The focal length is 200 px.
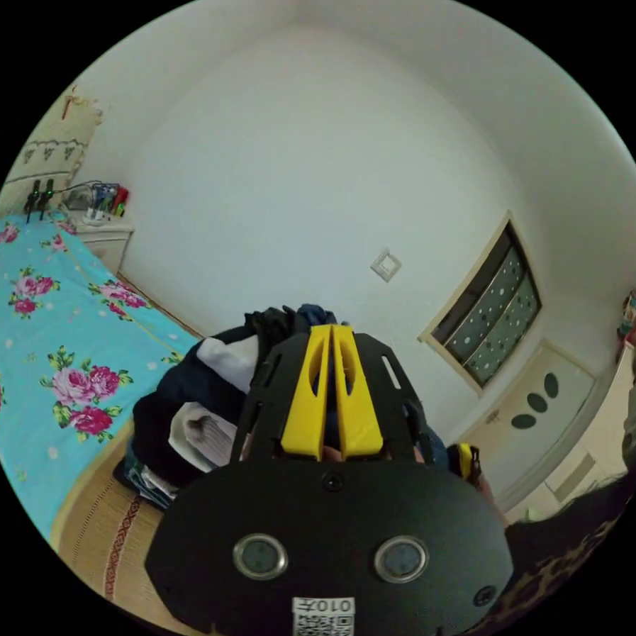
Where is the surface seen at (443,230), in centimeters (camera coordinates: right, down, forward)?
(107.6, -77.2, 143.4)

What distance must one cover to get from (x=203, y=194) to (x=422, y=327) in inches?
92.01

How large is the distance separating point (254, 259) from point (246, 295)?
319 millimetres

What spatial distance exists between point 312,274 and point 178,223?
4.390ft

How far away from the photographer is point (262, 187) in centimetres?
137.2

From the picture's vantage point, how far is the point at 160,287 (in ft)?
5.40

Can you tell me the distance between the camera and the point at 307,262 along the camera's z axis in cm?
157.2

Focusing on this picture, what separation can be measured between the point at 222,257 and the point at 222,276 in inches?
6.53

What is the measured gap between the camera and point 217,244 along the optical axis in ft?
4.99

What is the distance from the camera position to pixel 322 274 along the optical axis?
160.2cm

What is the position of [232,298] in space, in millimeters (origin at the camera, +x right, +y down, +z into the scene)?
(-761, -182, 1679)

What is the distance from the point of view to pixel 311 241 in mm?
1514

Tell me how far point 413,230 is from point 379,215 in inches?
12.20

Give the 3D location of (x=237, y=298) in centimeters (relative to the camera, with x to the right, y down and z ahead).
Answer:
(-71.2, -18.0, 167.8)

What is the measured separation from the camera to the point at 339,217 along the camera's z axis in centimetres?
144.8

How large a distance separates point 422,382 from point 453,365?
0.42 metres

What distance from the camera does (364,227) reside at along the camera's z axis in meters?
1.47

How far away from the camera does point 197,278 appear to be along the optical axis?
1617 mm
